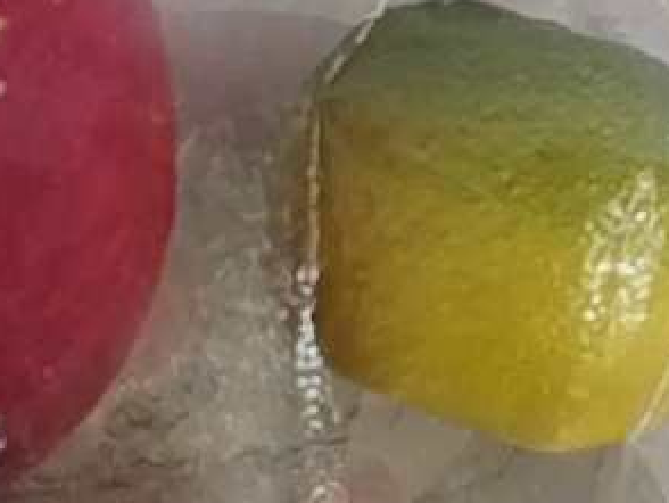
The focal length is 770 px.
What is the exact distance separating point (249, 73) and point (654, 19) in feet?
0.376

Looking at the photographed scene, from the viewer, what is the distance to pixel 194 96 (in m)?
0.126

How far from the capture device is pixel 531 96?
3.55 inches

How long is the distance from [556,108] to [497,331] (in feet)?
0.092

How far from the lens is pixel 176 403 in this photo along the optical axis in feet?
0.413

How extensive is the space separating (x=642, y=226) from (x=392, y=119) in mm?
33

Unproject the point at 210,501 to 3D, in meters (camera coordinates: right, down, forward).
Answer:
(-0.022, 0.043, 0.128)

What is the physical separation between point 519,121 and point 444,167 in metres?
0.011

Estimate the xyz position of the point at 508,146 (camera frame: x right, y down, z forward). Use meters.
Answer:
(0.020, -0.012, 0.088)

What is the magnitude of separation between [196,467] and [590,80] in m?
0.088

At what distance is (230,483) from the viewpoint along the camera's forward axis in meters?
0.130

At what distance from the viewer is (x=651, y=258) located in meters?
0.088

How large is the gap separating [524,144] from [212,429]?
0.073 meters

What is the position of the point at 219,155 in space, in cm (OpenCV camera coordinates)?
(-1.9, -1.6, 12.9)

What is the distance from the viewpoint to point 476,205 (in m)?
0.087

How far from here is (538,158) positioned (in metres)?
0.087

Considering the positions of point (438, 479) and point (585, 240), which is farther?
point (438, 479)

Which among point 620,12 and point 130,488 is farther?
point 620,12

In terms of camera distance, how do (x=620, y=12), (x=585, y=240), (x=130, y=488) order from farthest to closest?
(x=620, y=12)
(x=130, y=488)
(x=585, y=240)

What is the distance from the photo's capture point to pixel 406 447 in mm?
146

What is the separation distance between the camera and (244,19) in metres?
0.132

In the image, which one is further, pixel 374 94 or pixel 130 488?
pixel 130 488

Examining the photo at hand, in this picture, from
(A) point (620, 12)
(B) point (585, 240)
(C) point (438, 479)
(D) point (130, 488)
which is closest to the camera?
(B) point (585, 240)
